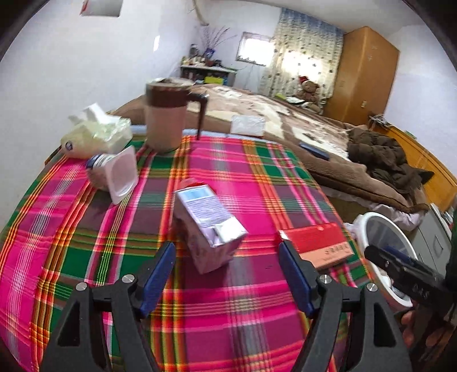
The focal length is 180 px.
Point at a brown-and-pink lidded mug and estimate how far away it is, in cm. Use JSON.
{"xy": [167, 114], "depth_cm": 26.4}
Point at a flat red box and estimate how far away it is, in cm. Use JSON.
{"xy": [317, 241], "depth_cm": 19.3}
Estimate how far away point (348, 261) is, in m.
0.197
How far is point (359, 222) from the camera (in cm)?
26.6
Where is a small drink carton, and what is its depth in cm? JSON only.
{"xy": [210, 224], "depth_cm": 14.1}
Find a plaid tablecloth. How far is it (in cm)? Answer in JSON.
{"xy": [85, 229], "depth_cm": 15.8}
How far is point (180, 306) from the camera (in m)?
0.131
